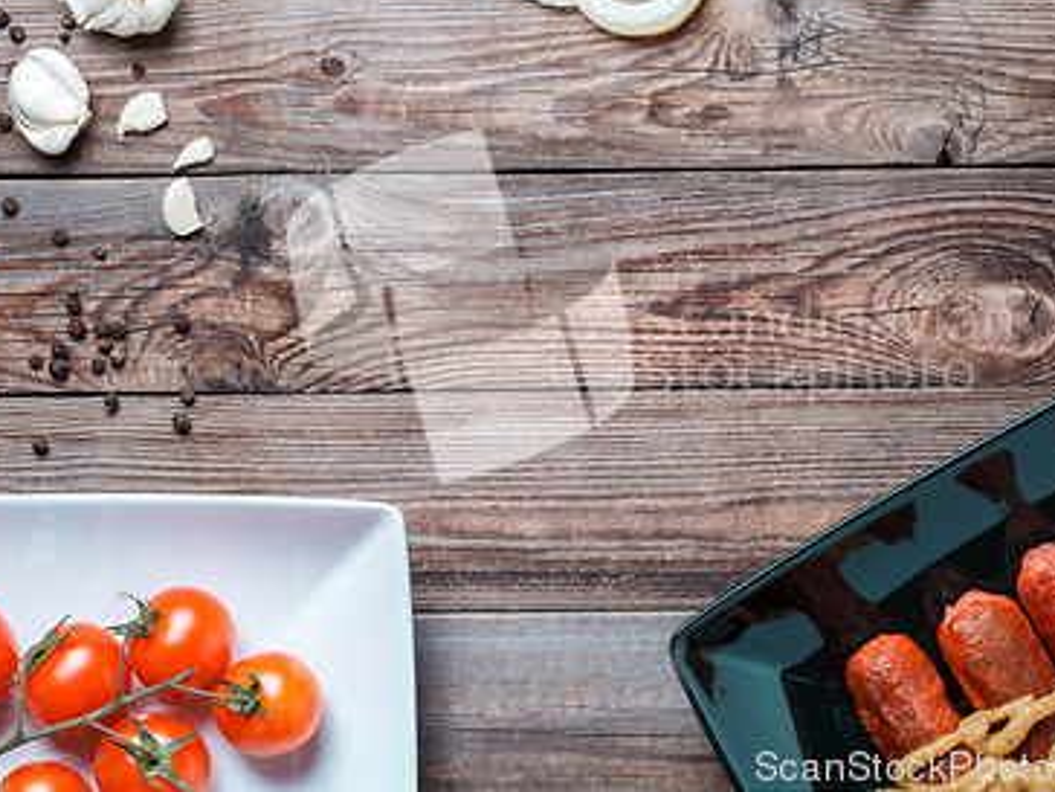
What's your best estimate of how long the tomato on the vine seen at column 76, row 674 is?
4.0 cm
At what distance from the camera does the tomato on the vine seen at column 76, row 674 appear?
43.6 cm
